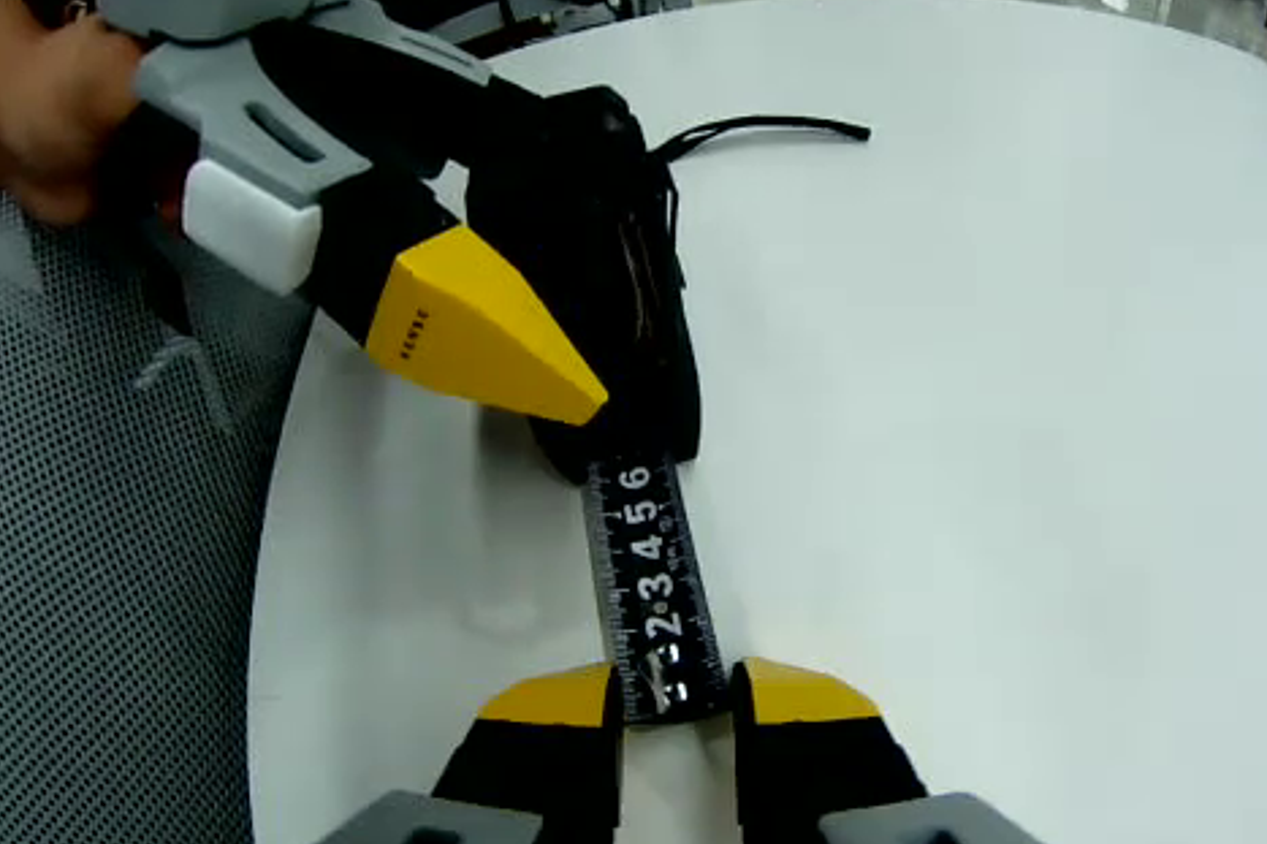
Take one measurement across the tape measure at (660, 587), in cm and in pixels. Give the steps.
Real size ≈ 2.3 cm
Opposite edges: (600, 601), (698, 579)
Size in pixels = √((698 - 600)² + (601 - 579)²) = 100 px
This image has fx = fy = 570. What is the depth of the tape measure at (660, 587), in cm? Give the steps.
Distance = focal length × real size / size in pixels = 570 × 2.3 / 100 = 13.1 cm
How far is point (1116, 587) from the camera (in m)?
0.120
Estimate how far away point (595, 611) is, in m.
0.139
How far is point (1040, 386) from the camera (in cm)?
16.1
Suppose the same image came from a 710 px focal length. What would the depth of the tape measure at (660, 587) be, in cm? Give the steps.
Distance = focal length × real size / size in pixels = 710 × 2.3 / 100 = 16.3 cm
